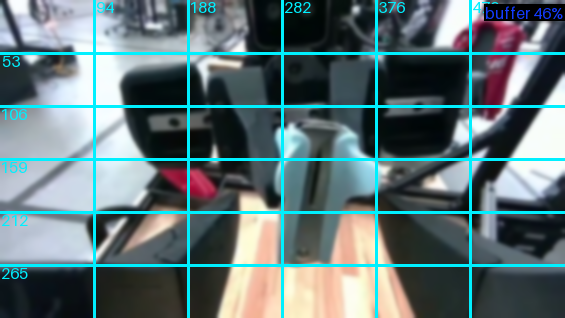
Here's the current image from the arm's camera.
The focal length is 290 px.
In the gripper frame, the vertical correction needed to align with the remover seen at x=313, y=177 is 1.8 centimeters up.
